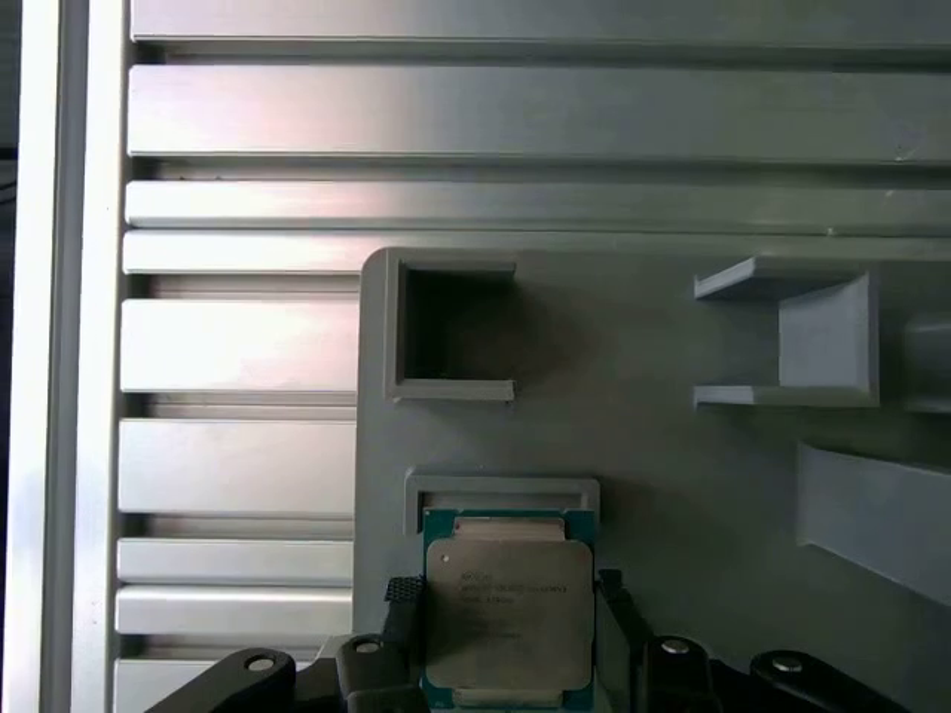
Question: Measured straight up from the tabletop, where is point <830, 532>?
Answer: about 2.0 centimetres

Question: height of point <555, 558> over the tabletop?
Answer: about 4.5 centimetres

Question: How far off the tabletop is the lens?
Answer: about 19.5 centimetres

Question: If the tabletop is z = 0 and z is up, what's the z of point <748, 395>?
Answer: about 4.4 centimetres

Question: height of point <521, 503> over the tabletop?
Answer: about 3.0 centimetres

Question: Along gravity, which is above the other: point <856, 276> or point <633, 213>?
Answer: point <856, 276>

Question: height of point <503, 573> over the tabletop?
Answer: about 4.6 centimetres

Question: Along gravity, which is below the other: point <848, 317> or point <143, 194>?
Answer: point <143, 194>

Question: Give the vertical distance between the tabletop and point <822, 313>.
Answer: about 3.0 centimetres

